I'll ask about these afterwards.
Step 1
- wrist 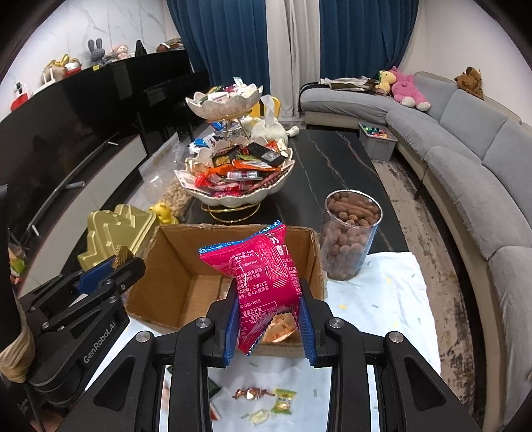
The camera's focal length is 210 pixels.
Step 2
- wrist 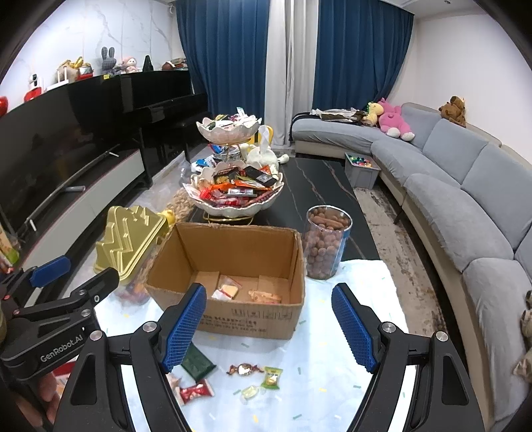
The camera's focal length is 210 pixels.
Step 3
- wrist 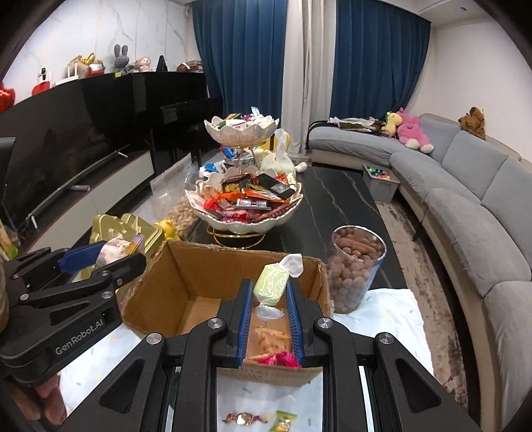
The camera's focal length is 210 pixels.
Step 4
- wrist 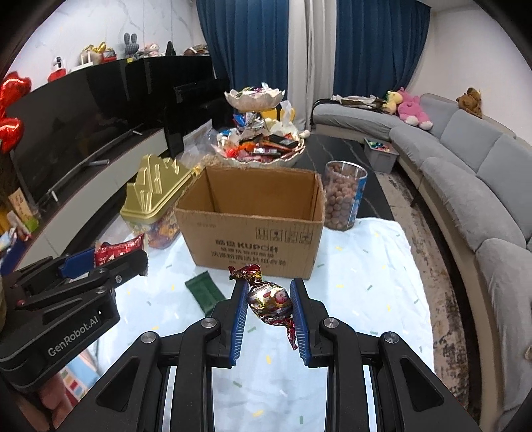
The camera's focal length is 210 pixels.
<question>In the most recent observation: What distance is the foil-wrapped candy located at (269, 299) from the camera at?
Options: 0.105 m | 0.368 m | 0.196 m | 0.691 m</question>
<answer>0.105 m</answer>
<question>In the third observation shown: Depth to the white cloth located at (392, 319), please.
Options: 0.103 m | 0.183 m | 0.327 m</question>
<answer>0.327 m</answer>
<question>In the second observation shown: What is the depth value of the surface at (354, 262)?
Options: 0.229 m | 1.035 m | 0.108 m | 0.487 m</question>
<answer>0.487 m</answer>
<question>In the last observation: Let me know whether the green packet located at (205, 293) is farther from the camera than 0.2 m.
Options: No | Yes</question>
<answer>Yes</answer>
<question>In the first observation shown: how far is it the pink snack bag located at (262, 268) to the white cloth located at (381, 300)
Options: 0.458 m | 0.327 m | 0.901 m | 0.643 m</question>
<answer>0.327 m</answer>
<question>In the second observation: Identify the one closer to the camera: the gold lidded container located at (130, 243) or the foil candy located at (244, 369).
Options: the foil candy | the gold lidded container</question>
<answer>the foil candy</answer>
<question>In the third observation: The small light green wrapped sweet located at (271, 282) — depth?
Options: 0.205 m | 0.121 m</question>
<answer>0.121 m</answer>
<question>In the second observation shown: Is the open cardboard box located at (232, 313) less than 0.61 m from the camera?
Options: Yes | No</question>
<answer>Yes</answer>
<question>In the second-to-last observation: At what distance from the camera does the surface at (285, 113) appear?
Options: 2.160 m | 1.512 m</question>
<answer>2.160 m</answer>
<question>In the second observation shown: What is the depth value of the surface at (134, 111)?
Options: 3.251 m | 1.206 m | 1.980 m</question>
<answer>1.206 m</answer>
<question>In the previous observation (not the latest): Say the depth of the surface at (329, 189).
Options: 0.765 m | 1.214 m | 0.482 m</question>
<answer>0.765 m</answer>
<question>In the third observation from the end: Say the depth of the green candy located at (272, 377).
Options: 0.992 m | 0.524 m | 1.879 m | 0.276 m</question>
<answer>0.276 m</answer>
